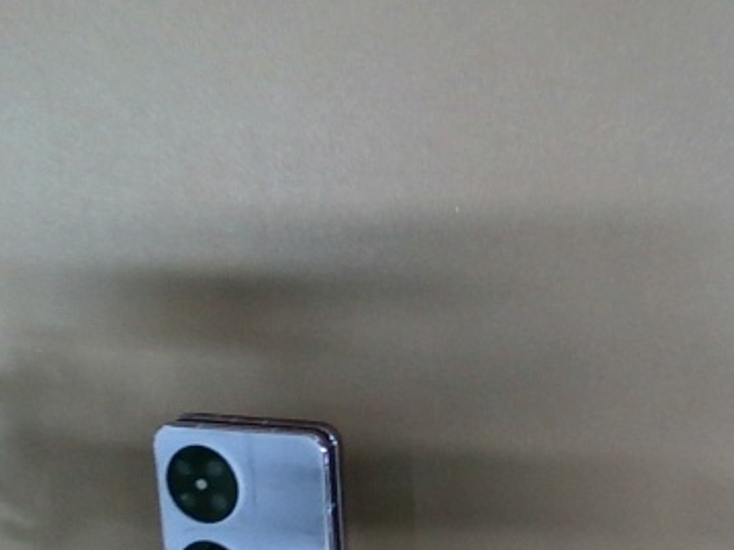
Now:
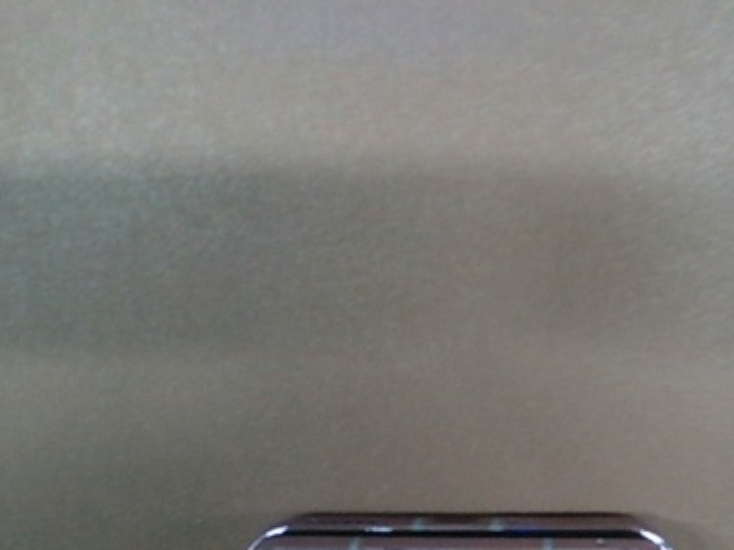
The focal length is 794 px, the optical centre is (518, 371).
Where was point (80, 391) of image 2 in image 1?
[96, 359]
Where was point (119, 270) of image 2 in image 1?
[109, 307]
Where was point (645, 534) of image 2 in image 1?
[321, 428]
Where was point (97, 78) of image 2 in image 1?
[99, 227]
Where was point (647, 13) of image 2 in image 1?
[304, 200]
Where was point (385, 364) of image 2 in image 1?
[214, 349]
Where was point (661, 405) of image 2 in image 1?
[326, 369]
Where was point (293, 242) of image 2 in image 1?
[175, 295]
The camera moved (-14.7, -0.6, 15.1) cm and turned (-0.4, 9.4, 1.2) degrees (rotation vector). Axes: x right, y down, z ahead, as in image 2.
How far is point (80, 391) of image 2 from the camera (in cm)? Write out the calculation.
In image 1: (96, 359)
Lens distortion: small
With the camera's turn undone = (96, 359) rotated by (0.4, -9.4, -1.2) degrees = (-89, 363)
Shift in x = -89 - 80 = -169 px
Pixels from centre = -89 - 518 = -607 px
Depth = (focal length * move right - pixels from centre * move ahead) / shift = (794 * (-14.7) - (-607) * 15.1) / (-169) = (-11671.8 - (-9165.7)) / (-169) = -2506.1 / (-169) = 14.8 cm
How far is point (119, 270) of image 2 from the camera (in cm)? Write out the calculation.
In image 1: (109, 307)
Lens distortion: small
With the camera's turn undone = (109, 307) rotated by (0.4, -9.4, -1.2) degrees = (-75, 305)
Shift in x = -75 - 119 = -194 px
Pixels from centre = -75 - 518 = -593 px
Depth = (focal length * move right - pixels from centre * move ahead) / shift = (794 * (-14.7) - (-593) * 15.1) / (-194) = (-11671.8 - (-8954.3)) / (-194) = -2717.5 / (-194) = 14.0 cm
